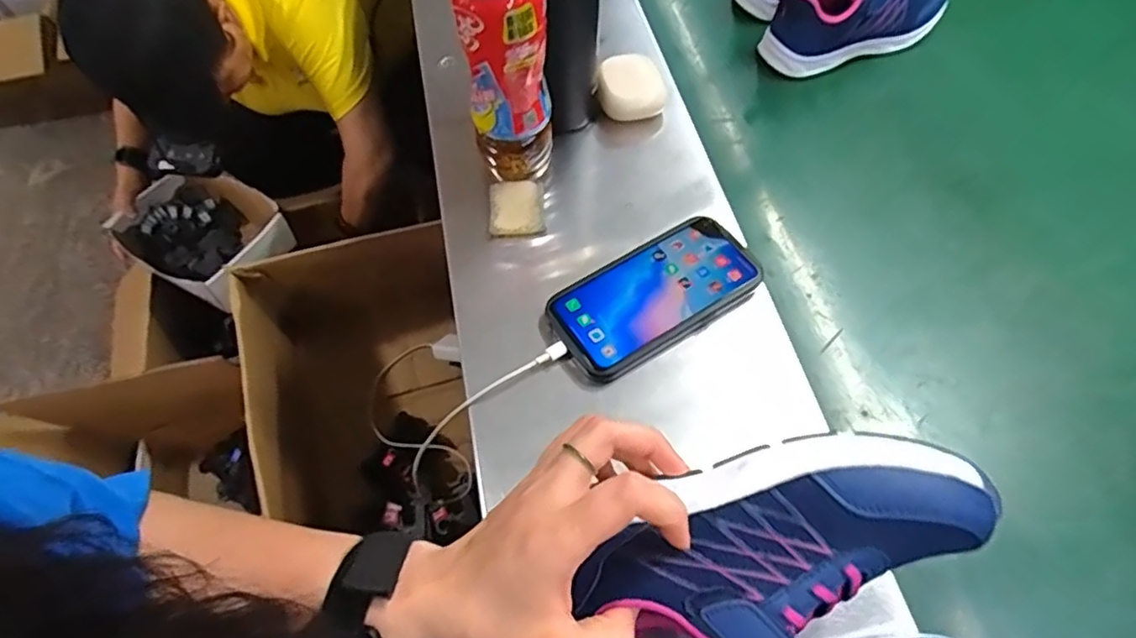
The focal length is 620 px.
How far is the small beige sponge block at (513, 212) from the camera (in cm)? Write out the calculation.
Opposite edges: (489, 208), (544, 208)
Actual size across the line of sight ≈ 4.7 cm
Size in pixels = 544 − 489 = 55 px
Distance from the camera = focal length × actual size / size in pixels = 620 × 4.7 / 55 = 53.0 cm
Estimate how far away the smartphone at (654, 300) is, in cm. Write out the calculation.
Opposite edges: (566, 348), (741, 244)
Actual size across the line of sight ≈ 15.7 cm
Size in pixels = √((741 − 566)² + (348 − 244)²) = 204 px
Distance from the camera = focal length × actual size / size in pixels = 620 × 15.7 / 204 = 47.7 cm
